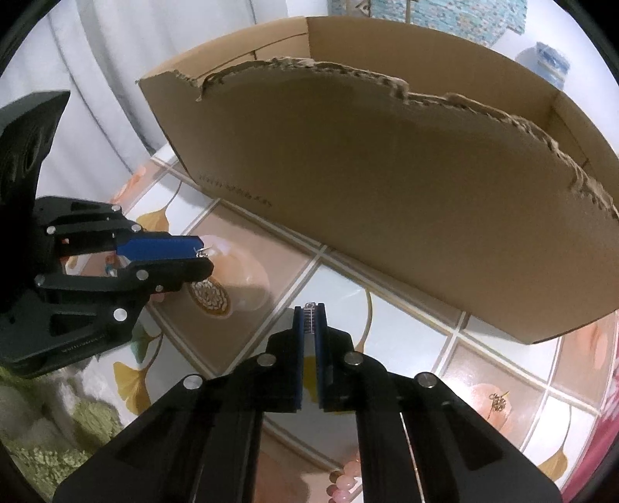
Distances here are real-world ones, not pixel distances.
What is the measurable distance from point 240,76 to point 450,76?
0.233m

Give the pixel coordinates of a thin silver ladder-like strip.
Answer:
[310, 323]

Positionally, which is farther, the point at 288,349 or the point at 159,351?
the point at 159,351

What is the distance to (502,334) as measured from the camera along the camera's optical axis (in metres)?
0.107

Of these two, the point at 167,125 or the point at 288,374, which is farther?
the point at 167,125

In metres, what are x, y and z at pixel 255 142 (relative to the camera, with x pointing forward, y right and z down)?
(0.095, -0.023, -0.050)

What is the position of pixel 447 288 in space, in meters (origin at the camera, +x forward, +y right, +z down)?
(0.111, 0.075, 0.018)

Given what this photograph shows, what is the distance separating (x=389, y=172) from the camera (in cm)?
7.3

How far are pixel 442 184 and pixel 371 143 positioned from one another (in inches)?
1.02

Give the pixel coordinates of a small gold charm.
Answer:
(498,401)

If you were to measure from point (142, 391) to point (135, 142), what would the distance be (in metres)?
1.208

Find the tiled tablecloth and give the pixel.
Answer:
(406, 372)

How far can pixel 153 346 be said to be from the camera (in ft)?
0.419

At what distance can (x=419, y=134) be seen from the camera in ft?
0.178

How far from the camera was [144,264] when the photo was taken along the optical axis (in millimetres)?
108

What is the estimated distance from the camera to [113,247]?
114mm

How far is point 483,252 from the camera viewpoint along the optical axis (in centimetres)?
7.4

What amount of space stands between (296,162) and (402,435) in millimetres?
103

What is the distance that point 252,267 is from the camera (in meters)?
0.149
